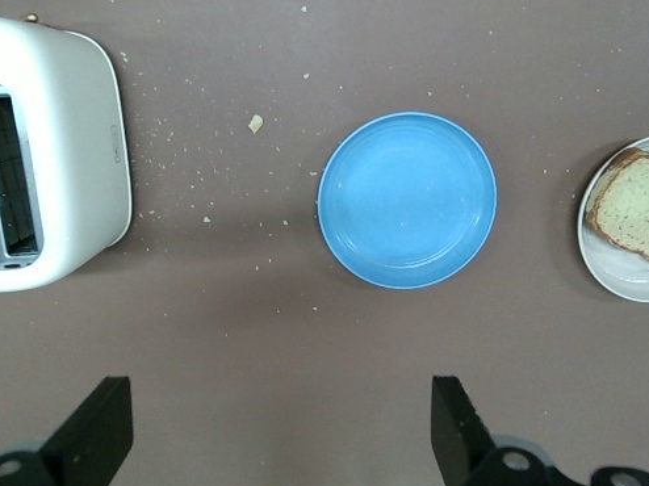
If arms enter from the left and right edges of the photo and the nearer arm always does the grasp, should the left arm take the toaster?
Answer:
Yes.
If the toaster were slid sideways to the farther side edge of the photo, which edge would it reach, left or right?
Answer:
Right.
